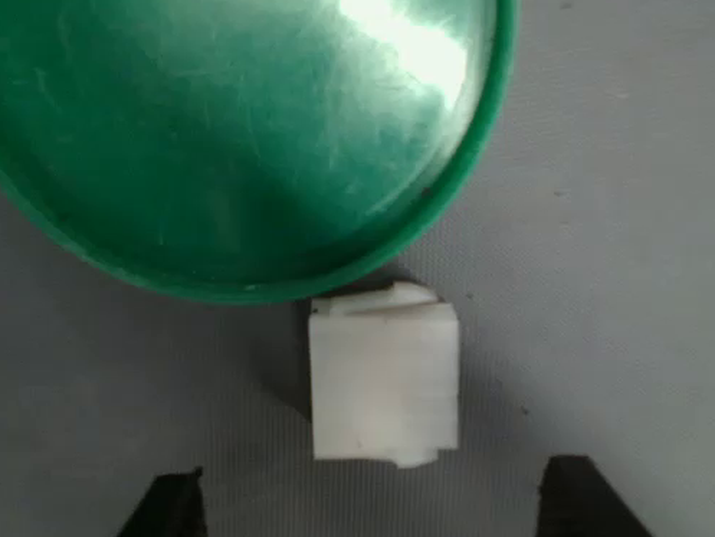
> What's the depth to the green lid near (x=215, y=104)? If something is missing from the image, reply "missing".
14.1 cm
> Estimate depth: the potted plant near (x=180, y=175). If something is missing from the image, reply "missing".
missing
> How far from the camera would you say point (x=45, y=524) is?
16.2 cm
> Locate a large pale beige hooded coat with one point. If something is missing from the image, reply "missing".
missing
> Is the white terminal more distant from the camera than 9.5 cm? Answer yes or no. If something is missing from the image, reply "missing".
yes
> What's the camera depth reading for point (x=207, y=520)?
16.3 cm
